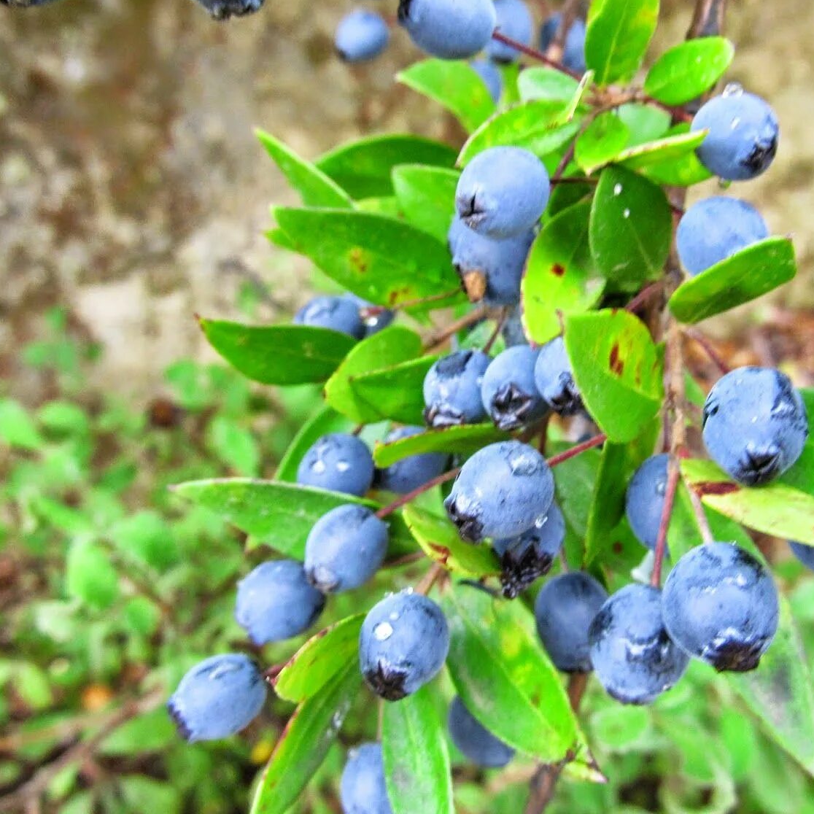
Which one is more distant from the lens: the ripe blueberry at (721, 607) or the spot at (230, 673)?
the spot at (230, 673)
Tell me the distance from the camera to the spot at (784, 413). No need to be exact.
93 millimetres
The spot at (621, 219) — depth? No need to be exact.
105 millimetres
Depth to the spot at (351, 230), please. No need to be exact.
118 millimetres
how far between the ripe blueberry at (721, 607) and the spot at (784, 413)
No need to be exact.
16 millimetres
